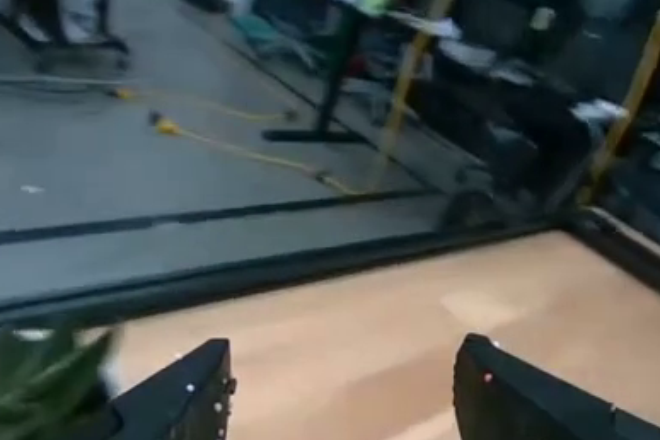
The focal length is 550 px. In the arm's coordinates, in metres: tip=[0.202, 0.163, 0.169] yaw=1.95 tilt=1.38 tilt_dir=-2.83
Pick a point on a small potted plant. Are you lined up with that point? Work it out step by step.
Small potted plant: at (16, 393)
Going straight down, the gripper lands: below the image
Error right in the image ~ -0.079 m
Error up in the image ~ 0.053 m
Image right, in the arm's axes = (cos(yaw), sin(yaw)) = (cos(1.95), sin(1.95)) = (-0.370, 0.929)
Image up, in the arm's axes = (-sin(yaw), cos(yaw)) = (-0.929, -0.370)
Move = error right * image right + error up * image up = -0.079 * (-0.370, 0.929) + 0.053 * (-0.929, -0.370) = (-0.020, -0.093) m
Target = tip + move = (0.202, 0.163) + (-0.020, -0.093) = (0.182, 0.070) m
Distance to move = sqrt((-0.020)**2 + (-0.093)**2) = 0.095 m
Lined up (within 0.02 m)? 0.095 >= 0.02, so no
